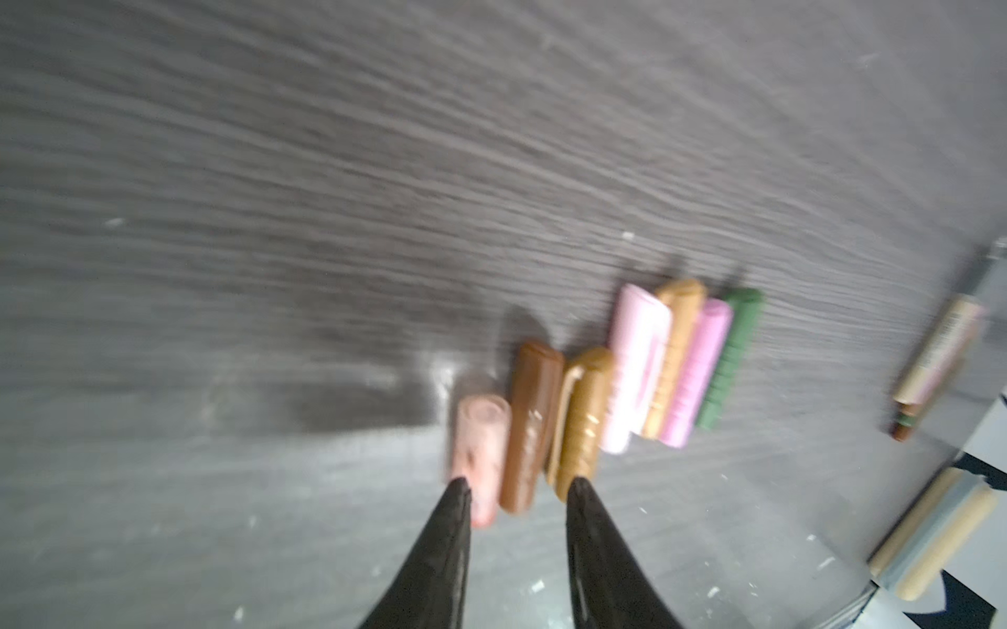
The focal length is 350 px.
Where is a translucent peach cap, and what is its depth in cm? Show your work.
Location: (478, 452)
Endpoints: (451, 456), (504, 463)
Size in the image = √((504 - 451)² + (463 - 456)²) = 53 px
Real size ≈ 1.6 cm
Depth = focal length × real size / size in the image = 350 × 1.6 / 53 = 10.6 cm
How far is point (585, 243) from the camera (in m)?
0.106
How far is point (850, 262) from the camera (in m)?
0.177
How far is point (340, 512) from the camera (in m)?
0.104
